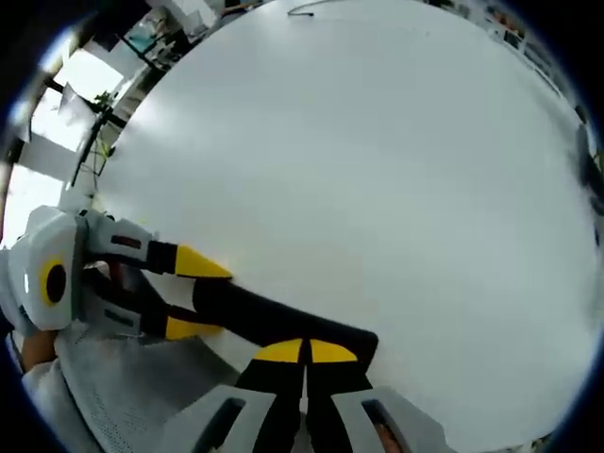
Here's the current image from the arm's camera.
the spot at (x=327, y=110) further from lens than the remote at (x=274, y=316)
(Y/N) Y
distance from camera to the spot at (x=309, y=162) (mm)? Roughly 159mm
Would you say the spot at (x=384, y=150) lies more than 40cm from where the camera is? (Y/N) N
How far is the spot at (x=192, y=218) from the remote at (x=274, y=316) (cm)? Roughly 13.1cm
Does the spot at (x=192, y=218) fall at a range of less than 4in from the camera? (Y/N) N
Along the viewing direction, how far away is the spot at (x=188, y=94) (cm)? Roughly 25.3cm
